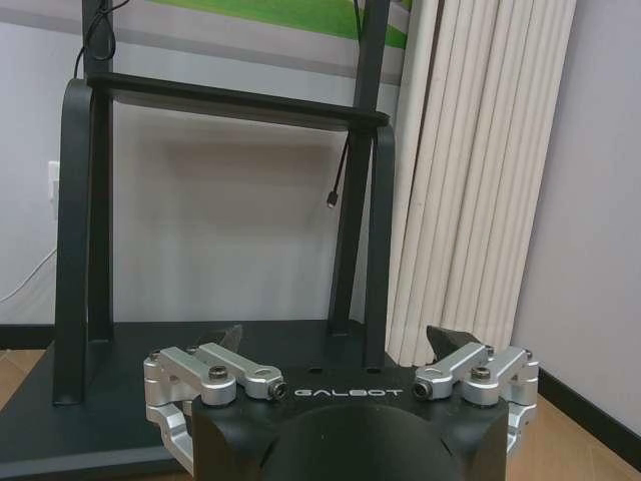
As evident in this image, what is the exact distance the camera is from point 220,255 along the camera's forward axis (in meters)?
0.96

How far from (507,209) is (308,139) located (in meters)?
0.51

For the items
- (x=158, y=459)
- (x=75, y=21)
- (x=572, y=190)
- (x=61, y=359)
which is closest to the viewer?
(x=158, y=459)

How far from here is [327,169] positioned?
0.97 meters

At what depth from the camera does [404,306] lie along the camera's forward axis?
0.94m

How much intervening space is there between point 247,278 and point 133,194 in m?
0.33

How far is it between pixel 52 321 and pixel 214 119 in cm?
59.5

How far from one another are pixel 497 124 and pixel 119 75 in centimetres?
77.3

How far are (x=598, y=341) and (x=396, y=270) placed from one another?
455 millimetres

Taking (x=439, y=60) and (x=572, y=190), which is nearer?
(x=439, y=60)

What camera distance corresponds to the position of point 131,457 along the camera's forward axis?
53.4 centimetres

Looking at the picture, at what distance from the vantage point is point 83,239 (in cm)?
60.7

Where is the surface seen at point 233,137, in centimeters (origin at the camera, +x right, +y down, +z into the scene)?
(-19.0, -24.5, 90.0)

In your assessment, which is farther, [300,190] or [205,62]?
[300,190]

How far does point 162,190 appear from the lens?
2.923 ft

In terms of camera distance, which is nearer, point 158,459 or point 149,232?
point 158,459

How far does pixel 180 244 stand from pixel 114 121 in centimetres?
30.1

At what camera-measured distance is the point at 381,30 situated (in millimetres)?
807

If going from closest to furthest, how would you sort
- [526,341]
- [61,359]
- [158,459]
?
[158,459]
[61,359]
[526,341]

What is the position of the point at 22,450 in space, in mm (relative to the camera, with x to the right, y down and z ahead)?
(-391, 274, 518)

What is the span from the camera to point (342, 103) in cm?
94.4

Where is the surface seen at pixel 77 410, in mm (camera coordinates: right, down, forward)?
(-370, 257, 602)

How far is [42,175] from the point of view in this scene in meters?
0.83
